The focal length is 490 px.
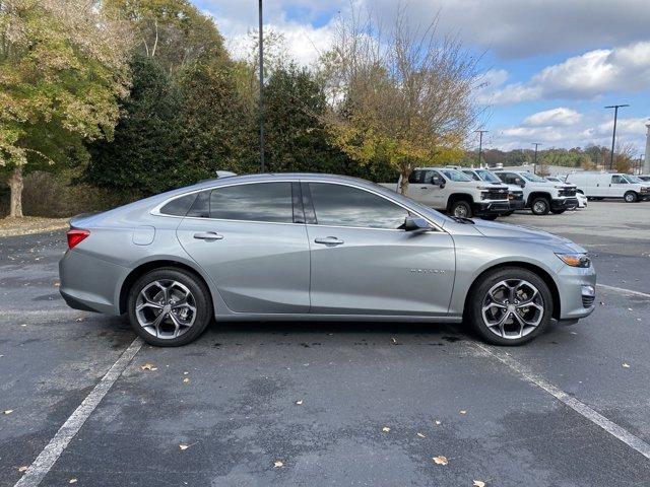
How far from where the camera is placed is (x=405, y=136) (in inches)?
634

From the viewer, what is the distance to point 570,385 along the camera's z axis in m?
3.80

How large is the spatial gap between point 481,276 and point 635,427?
1.67 metres

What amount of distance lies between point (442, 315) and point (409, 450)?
1.76 metres

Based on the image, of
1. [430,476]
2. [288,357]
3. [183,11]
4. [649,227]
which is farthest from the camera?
[183,11]

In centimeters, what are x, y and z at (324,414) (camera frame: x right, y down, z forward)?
(0, 115, 332)

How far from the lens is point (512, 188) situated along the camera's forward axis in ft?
62.1

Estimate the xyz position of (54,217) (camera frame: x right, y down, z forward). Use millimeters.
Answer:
(-10121, -968, 18453)

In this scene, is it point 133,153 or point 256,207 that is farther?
point 133,153

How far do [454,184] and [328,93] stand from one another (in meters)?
6.21

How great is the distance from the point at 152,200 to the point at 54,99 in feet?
36.7

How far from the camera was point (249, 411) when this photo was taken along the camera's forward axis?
3365 millimetres

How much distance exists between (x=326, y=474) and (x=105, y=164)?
19.5 m

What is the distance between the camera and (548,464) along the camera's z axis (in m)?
2.78

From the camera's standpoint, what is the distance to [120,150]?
757 inches

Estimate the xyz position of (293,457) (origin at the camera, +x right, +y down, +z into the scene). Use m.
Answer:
(-0.18, 1.23, 2.84)

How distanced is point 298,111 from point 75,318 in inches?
619

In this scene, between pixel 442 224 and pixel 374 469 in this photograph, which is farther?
pixel 442 224

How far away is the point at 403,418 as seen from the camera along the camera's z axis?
10.7ft

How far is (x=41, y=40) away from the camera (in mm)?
13234

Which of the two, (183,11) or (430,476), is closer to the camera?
(430,476)

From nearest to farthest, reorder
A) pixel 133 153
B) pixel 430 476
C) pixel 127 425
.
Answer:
pixel 430 476 → pixel 127 425 → pixel 133 153

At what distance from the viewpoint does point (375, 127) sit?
647 inches
